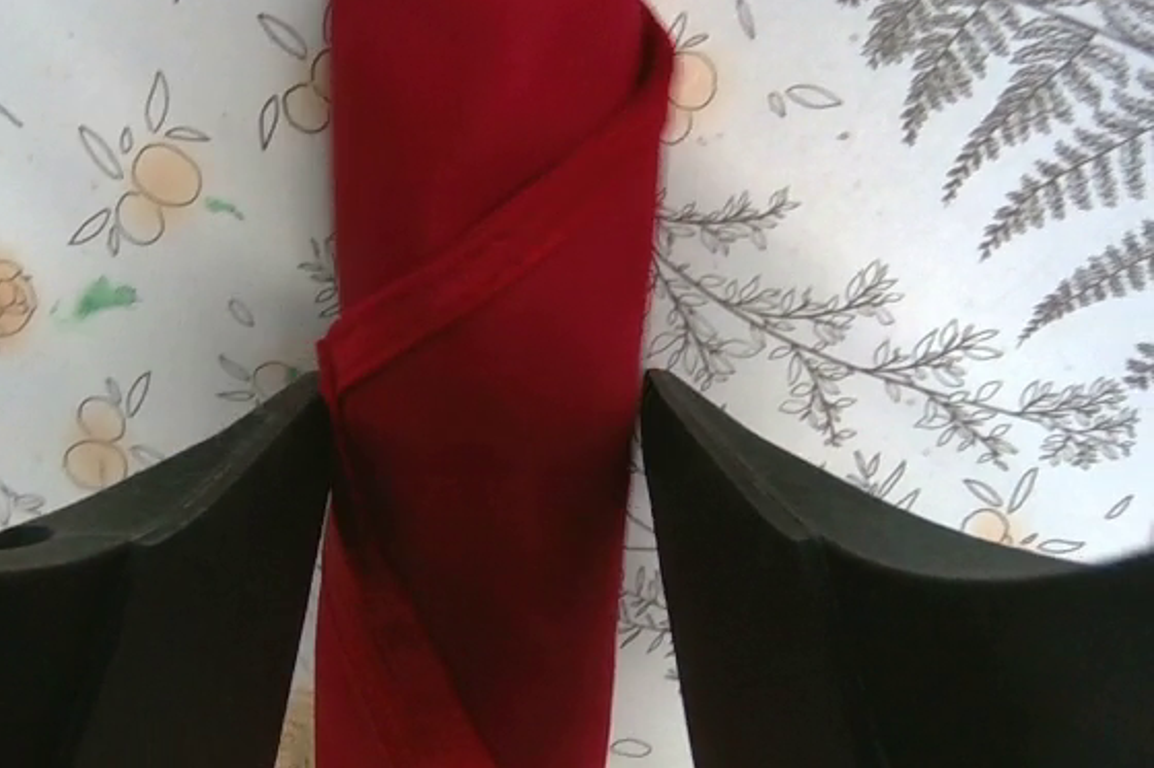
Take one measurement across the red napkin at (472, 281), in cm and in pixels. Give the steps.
True size ~ 5.0 cm
Edge pixels: (339, 277), (645, 287)
Size in pixels = sqrt((645 - 339)**2 + (287 - 277)**2) = 306 px
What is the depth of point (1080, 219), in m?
0.142
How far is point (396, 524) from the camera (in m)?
0.130
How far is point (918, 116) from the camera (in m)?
0.140
